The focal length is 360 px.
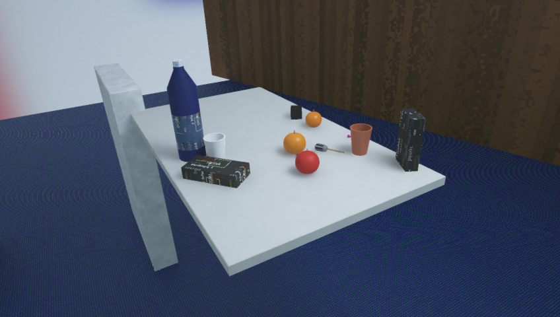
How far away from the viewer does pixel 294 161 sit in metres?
1.137

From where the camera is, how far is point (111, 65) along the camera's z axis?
2.067m

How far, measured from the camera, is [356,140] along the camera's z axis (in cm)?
113.1

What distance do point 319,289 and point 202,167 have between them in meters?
1.102

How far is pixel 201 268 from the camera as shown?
2004mm

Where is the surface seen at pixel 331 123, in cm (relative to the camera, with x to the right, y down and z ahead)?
(19.9, -13.7, 141.5)

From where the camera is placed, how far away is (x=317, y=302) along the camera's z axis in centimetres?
176.8

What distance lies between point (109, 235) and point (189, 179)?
60.72 inches

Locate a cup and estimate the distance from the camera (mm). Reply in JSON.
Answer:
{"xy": [360, 138], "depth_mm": 1120}

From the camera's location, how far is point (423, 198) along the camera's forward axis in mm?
2530

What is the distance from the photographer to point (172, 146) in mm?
1272

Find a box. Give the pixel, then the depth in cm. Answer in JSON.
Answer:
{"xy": [216, 171], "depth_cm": 101.8}

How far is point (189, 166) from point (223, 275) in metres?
1.084

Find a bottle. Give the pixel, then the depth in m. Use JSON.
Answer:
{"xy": [185, 113], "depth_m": 1.089}

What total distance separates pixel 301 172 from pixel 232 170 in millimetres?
200

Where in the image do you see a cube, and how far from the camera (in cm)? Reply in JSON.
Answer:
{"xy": [296, 112], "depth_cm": 145.2}

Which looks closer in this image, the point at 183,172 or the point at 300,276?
the point at 183,172

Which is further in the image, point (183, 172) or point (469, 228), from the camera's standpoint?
point (469, 228)

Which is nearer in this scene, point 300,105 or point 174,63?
point 174,63

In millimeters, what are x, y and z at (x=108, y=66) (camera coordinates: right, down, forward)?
(-961, -516, 2038)

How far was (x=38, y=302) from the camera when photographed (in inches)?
72.25
